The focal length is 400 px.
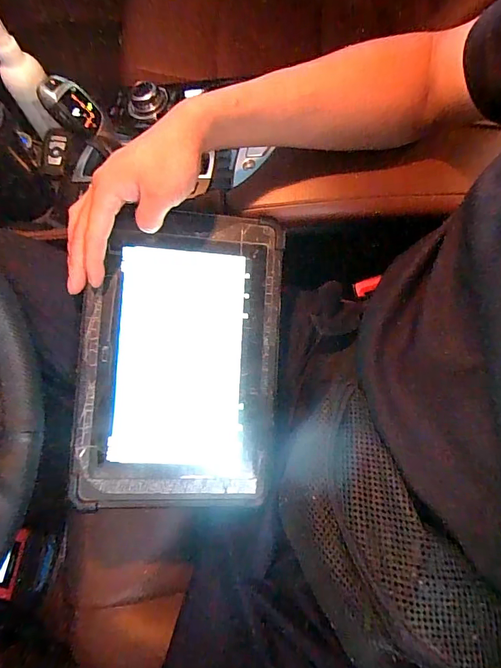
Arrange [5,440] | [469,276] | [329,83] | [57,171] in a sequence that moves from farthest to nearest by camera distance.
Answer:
[57,171] > [329,83] > [5,440] > [469,276]

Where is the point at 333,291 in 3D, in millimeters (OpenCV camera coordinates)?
(111, -58, 528)

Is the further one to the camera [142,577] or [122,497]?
[142,577]

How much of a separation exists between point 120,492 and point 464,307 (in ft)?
1.134

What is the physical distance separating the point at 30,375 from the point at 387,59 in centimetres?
44.8

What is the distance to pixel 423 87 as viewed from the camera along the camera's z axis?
0.392 metres

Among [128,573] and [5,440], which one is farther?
[128,573]

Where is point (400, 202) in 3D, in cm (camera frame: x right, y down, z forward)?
(17.3, -15.3, 45.7)

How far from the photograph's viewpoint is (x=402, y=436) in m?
0.294

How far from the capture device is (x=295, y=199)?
464 mm

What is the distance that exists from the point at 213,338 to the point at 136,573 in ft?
1.017

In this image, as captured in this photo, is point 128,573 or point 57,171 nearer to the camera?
point 128,573

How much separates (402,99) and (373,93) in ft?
0.101

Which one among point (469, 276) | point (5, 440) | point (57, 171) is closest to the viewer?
point (469, 276)

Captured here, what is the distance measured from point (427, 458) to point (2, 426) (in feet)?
1.081

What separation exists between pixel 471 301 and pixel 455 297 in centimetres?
1.4

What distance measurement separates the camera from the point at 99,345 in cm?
39.8

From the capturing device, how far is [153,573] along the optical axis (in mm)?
487

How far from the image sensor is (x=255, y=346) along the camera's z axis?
0.423 metres

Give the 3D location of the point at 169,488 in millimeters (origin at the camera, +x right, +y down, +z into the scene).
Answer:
(-82, 156, 400)

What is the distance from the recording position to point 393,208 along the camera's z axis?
460mm

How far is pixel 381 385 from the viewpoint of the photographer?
1.028 ft

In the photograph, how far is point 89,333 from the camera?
399mm
